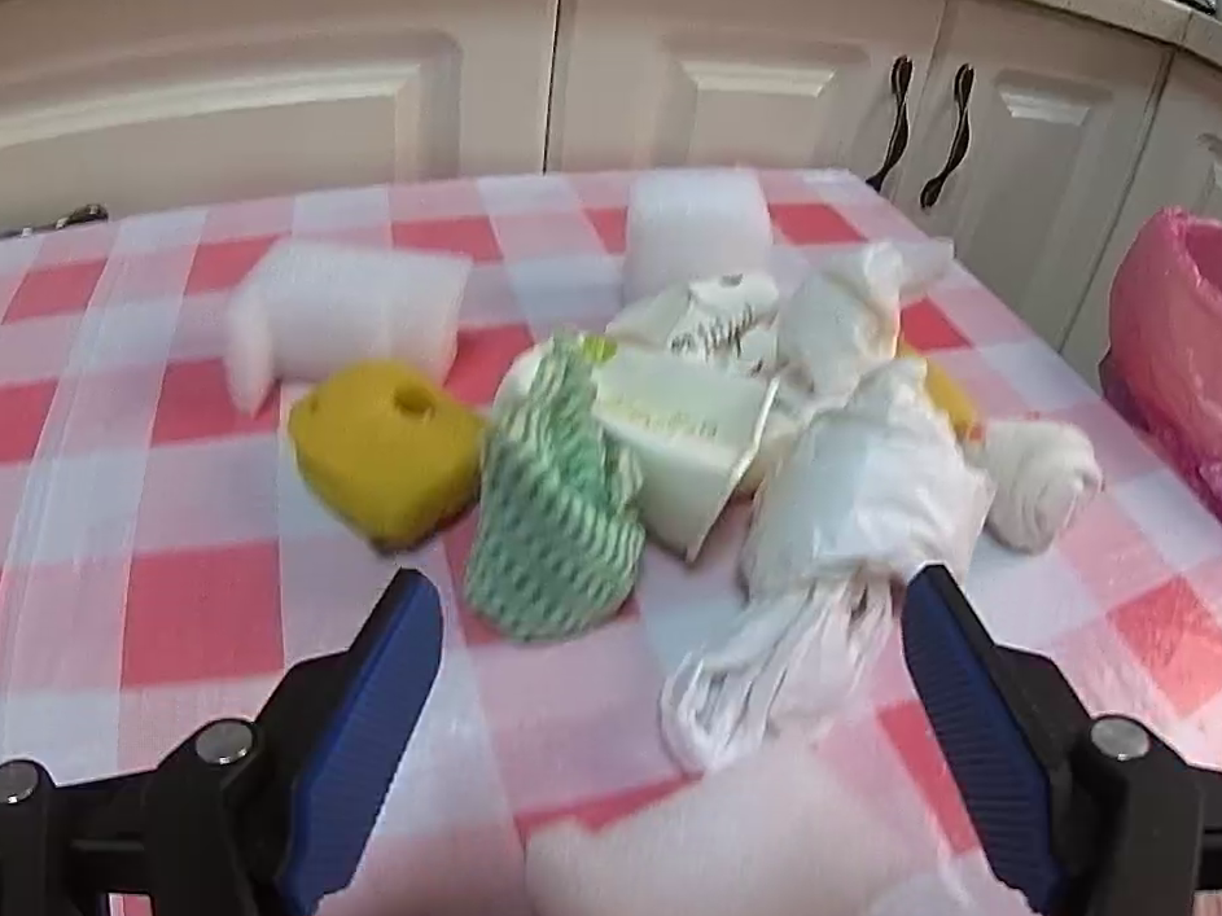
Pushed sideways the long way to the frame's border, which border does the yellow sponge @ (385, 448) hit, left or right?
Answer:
right
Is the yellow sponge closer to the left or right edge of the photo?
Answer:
left
